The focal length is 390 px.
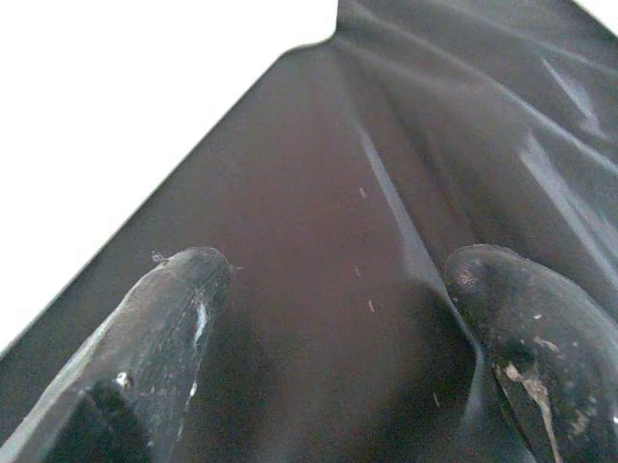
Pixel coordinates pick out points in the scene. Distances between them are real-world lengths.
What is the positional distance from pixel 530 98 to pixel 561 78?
19 millimetres

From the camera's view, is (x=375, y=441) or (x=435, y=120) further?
(x=435, y=120)

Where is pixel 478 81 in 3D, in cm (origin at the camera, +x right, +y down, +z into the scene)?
(7.3, -6.2, 16.6)

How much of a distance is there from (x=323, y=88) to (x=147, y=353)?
0.151 m

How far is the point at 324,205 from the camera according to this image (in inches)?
5.57

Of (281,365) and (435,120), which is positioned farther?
(435,120)

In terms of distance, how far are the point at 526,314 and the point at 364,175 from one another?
3.50 inches

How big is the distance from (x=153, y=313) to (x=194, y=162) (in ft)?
0.260

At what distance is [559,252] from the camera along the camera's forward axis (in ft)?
0.349

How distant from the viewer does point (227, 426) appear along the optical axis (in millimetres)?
89

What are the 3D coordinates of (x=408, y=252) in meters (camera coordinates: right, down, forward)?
(0.033, 0.008, 0.127)

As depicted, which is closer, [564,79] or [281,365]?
[281,365]

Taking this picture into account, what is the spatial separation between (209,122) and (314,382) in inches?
3.95

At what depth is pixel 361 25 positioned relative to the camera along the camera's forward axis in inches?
7.96

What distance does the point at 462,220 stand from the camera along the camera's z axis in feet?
0.429

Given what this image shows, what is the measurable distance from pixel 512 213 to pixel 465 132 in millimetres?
38

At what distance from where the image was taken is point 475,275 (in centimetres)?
8.5

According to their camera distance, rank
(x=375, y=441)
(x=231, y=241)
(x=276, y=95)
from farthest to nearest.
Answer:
(x=276, y=95), (x=231, y=241), (x=375, y=441)

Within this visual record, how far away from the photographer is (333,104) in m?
0.174

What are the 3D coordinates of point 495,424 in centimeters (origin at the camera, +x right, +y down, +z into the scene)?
(4.2, 4.4, 8.7)

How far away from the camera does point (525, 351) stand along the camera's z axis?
0.210 feet

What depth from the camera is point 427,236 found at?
130 millimetres

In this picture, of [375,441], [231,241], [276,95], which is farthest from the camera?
[276,95]
